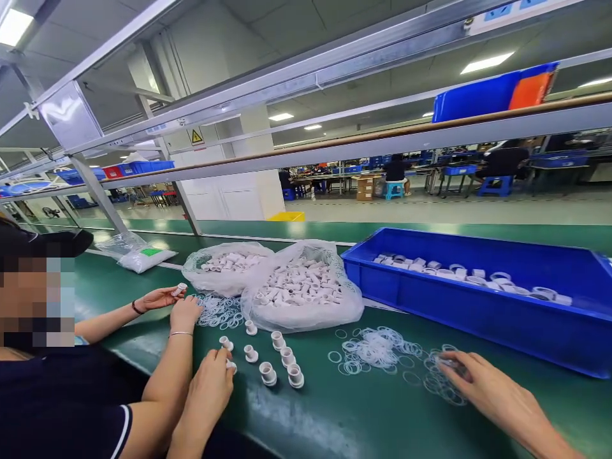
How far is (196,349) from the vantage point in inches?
17.51

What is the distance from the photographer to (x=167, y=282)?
94.5 cm

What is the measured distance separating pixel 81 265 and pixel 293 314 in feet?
4.257

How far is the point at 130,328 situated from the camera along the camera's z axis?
0.548 meters

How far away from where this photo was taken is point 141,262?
86.6 cm

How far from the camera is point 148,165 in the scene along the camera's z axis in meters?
0.714

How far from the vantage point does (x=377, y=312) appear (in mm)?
605

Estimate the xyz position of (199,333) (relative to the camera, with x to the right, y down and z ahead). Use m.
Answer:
(-0.296, 0.388, 0.509)

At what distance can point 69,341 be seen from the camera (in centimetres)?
32.9

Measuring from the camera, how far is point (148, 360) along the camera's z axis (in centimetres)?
42.5

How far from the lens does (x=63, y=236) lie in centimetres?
29.9

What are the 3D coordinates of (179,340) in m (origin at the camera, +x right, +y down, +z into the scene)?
(-0.305, 0.358, 0.431)

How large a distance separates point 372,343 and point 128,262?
1107mm

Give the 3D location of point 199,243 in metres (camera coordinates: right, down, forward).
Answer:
(-0.860, 0.144, 1.482)

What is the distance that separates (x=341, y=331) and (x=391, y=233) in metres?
0.525
